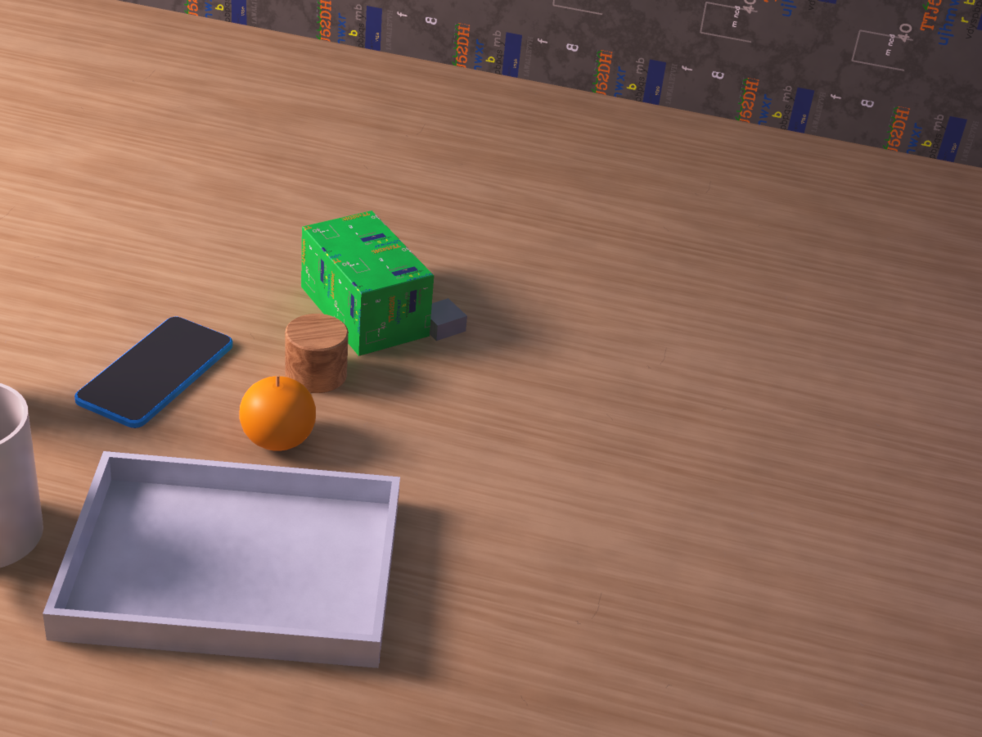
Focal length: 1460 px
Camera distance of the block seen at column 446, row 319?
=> I'd say 52.1 in.
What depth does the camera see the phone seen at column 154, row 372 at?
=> Roughly 48.8 in from the viewpoint.
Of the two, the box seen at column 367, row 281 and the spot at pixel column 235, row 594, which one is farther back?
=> The box seen at column 367, row 281 is deeper.
